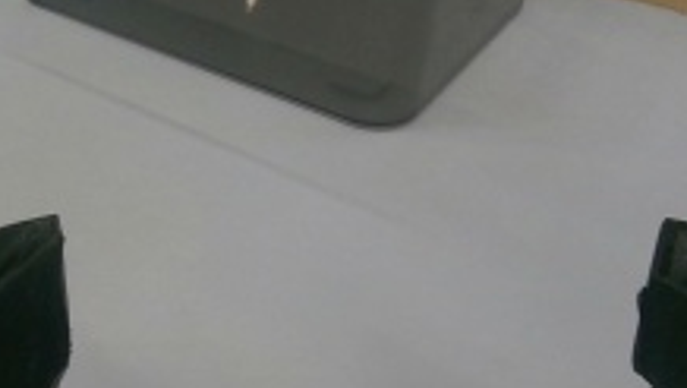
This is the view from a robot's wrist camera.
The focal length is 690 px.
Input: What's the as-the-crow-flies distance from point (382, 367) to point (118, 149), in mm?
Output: Best guess: 134 millimeters.
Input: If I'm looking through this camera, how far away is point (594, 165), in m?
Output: The camera is 0.272 meters from point (594, 165).
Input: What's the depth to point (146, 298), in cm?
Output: I'd say 20.2 centimeters.
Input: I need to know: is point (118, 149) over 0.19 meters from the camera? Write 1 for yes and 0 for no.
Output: 1
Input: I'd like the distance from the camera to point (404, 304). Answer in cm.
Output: It's roughly 20.9 centimeters from the lens.
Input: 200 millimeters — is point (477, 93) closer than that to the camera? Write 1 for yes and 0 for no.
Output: 0
